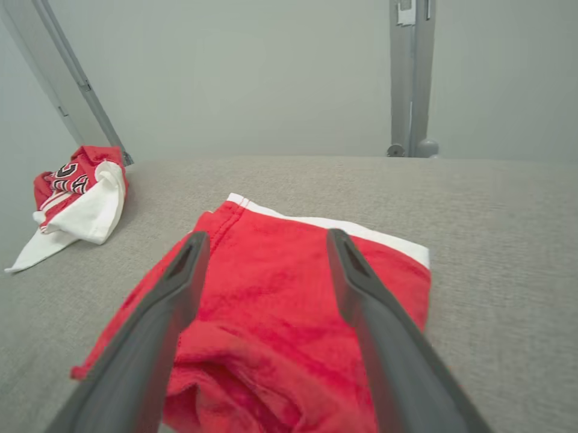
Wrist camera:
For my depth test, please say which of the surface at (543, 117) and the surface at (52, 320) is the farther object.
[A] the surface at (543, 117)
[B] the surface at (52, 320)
A

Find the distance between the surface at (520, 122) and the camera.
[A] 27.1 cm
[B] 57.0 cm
B

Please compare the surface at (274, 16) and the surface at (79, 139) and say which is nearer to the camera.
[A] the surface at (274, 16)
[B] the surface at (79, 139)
A

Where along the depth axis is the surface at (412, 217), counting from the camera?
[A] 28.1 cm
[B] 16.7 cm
A

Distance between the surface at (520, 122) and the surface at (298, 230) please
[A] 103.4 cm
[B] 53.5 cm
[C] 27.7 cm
B

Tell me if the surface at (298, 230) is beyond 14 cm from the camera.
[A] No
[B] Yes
B

